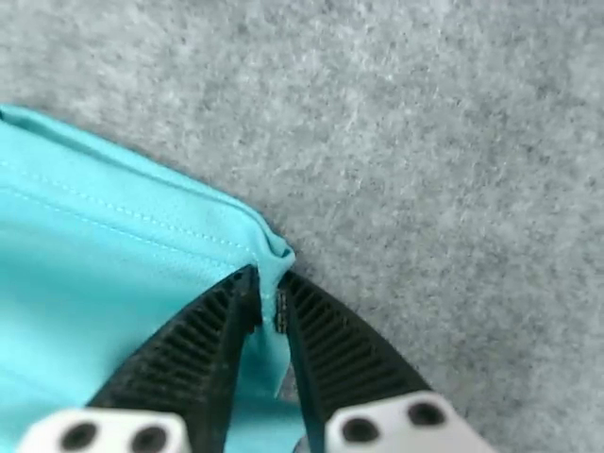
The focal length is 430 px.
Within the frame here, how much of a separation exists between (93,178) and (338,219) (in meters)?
0.068

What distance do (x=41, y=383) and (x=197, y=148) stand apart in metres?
0.078

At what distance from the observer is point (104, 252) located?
11.8cm

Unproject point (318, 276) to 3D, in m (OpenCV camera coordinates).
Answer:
(0.007, 0.017, 0.131)

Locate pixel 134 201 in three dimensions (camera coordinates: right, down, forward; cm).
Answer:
(-4.3, -0.5, 11.5)

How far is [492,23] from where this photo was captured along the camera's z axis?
0.405ft

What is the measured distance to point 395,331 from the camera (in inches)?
5.41

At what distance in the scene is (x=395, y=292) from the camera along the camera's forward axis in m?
0.135

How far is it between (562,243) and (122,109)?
0.461ft

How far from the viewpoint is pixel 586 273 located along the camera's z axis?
0.143 meters

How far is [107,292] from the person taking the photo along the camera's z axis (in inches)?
4.68

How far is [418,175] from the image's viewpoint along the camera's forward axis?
129 millimetres

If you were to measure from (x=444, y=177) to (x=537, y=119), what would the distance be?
3.3cm

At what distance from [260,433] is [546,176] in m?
0.119

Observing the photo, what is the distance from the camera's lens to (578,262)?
142mm

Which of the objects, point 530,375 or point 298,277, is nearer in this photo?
point 298,277

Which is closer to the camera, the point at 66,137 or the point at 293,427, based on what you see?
the point at 66,137

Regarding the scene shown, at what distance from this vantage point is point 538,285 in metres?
0.142

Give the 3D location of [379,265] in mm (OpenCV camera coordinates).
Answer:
(26, 14, 133)

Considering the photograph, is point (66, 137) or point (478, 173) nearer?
point (66, 137)

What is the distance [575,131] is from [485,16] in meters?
0.046
